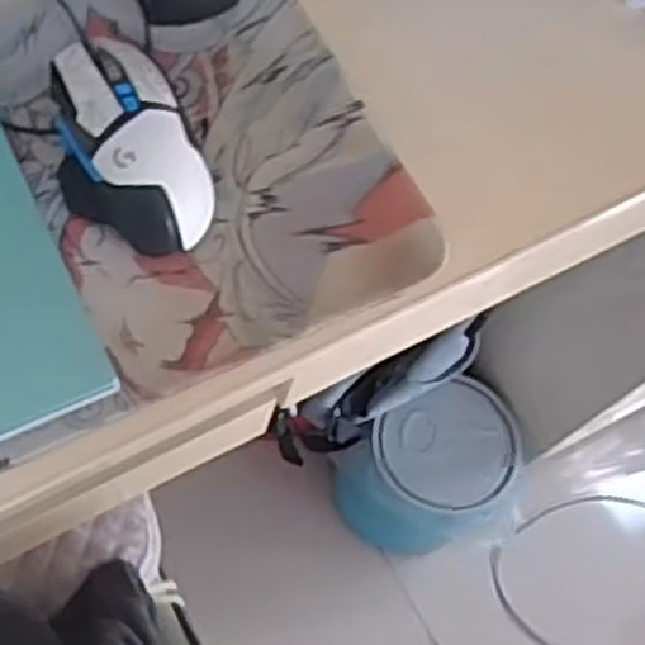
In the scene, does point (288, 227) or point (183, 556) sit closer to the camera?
point (288, 227)

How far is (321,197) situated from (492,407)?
0.640m

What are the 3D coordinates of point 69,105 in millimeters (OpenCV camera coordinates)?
(-126, -107, 492)

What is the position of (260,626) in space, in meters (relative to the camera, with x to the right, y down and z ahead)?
(-0.077, 0.369, 1.207)

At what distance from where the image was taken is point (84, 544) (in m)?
0.794

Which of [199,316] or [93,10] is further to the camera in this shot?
[93,10]

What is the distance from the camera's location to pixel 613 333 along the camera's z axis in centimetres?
105.0

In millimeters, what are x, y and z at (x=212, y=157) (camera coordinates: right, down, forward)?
(-60, -87, 535)

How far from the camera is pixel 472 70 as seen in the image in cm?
72.8

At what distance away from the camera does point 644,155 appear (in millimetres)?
705

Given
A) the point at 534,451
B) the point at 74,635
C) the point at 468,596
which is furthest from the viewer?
the point at 468,596

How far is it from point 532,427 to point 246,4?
68.7 cm

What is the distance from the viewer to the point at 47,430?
465 mm

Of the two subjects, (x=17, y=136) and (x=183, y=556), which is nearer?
(x=17, y=136)

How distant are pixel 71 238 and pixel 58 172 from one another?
0.038 meters

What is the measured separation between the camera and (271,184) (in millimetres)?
533

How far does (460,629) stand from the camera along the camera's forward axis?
50.18 inches

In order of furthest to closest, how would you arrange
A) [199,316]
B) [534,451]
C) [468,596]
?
1. [468,596]
2. [534,451]
3. [199,316]

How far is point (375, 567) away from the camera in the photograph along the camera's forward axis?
47.84 inches

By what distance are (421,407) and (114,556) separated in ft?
1.472

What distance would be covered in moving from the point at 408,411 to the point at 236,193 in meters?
0.634

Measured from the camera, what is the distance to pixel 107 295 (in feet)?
1.631

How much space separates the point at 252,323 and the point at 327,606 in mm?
793
